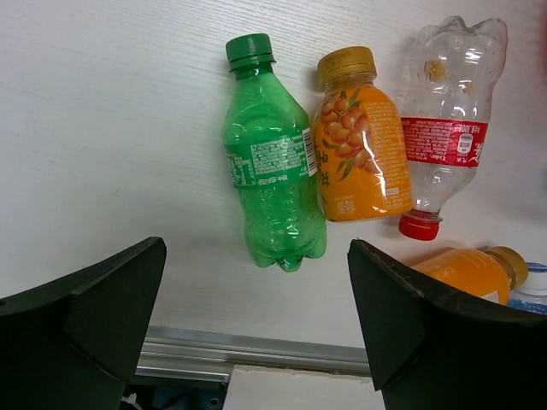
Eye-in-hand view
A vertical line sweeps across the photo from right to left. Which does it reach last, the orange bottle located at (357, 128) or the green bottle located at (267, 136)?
the green bottle

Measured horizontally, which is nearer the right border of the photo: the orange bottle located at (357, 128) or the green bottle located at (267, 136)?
the orange bottle

